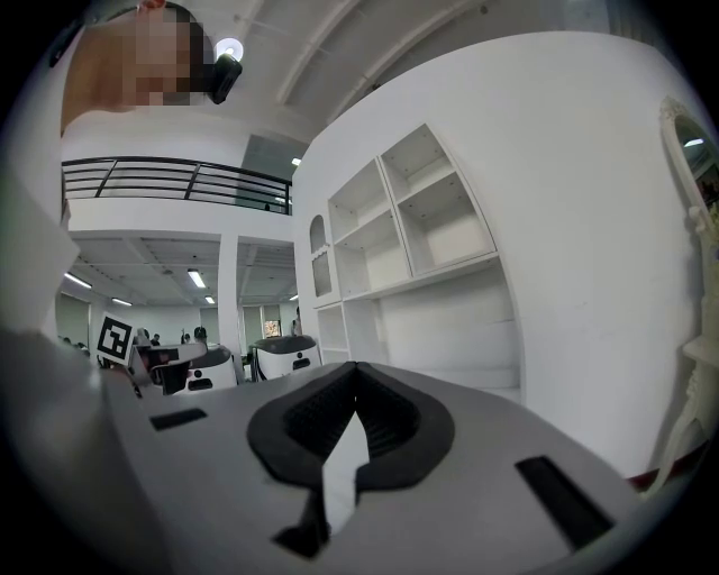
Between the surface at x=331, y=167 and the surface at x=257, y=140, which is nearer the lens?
The surface at x=331, y=167, I think.

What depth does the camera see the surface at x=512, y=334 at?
The depth is 0.528 metres.

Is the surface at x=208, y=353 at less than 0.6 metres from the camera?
nope

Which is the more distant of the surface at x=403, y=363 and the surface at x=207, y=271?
The surface at x=207, y=271 is the farther one.

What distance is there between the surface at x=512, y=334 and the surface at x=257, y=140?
About 4.779 metres apart.

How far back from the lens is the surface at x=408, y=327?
0.906 metres or so.

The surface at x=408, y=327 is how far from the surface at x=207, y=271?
It comes to 3.802 metres.

